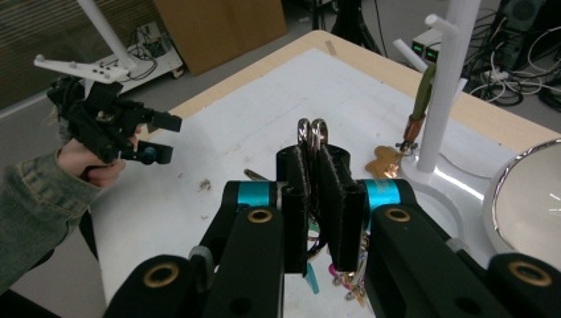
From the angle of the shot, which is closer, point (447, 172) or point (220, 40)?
point (447, 172)

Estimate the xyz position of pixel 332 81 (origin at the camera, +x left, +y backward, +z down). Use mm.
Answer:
(-95, -519, -139)

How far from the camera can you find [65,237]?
37.5 centimetres

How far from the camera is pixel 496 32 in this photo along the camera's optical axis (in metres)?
1.336

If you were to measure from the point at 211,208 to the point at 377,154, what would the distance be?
0.773 feet

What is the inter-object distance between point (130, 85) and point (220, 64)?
58.1cm

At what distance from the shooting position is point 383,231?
0.065 m

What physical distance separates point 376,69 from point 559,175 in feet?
1.141

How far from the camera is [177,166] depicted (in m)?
0.466

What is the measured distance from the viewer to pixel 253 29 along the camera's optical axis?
1858 millimetres

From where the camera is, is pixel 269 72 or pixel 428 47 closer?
pixel 269 72

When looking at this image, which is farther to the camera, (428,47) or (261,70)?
(428,47)

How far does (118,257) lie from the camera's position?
37.7 cm

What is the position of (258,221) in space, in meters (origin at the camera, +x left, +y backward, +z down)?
(0.005, -0.068, 0.015)

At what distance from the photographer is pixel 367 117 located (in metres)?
0.444

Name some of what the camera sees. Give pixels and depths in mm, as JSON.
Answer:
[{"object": "white bowl", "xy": [528, 199], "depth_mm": 258}, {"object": "free peg", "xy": [439, 24], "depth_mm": 200}]

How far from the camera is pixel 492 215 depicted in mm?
239

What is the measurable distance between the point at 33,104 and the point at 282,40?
199.7 centimetres
